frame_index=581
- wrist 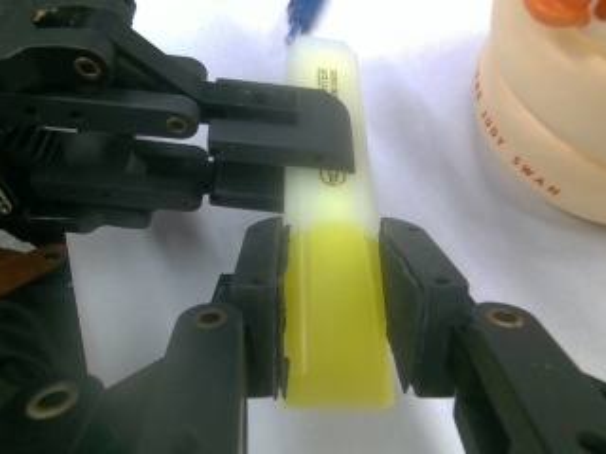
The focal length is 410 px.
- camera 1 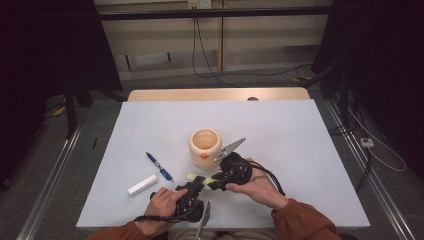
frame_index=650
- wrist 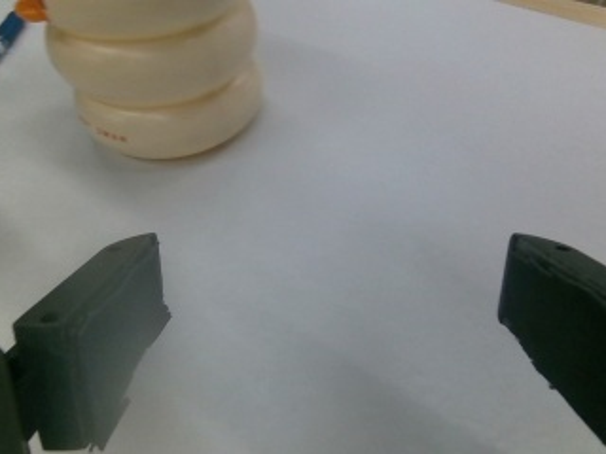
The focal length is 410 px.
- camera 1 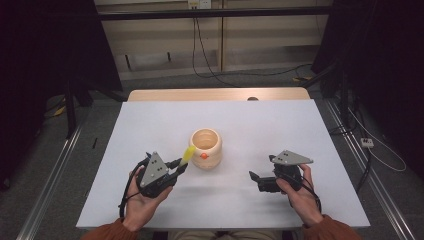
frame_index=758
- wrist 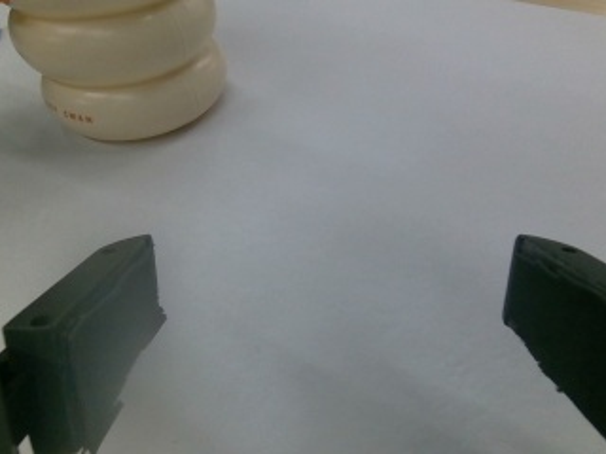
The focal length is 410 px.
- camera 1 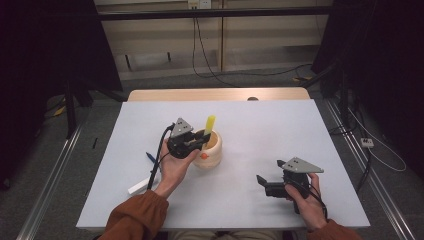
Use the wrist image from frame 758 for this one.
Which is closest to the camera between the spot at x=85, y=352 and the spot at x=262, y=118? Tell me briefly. The nearer one is the spot at x=85, y=352.
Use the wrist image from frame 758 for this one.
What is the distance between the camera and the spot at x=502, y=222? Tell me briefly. Roughly 6.8 inches.
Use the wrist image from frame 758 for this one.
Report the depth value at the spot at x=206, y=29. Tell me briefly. About 8.2 inches from the camera.
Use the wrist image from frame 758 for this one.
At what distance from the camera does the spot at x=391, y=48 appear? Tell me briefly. 11.3 inches.
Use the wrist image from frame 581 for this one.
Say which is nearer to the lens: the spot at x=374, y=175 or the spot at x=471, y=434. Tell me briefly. The spot at x=471, y=434, it seems.
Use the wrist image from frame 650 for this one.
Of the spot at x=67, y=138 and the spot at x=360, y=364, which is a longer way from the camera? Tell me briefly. The spot at x=67, y=138, I'd say.
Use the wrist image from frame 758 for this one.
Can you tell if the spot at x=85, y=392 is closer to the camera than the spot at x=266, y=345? Yes.
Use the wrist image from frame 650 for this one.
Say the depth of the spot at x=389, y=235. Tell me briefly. It's about 7.3 inches away.
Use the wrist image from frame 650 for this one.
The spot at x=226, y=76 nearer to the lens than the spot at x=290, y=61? Yes.
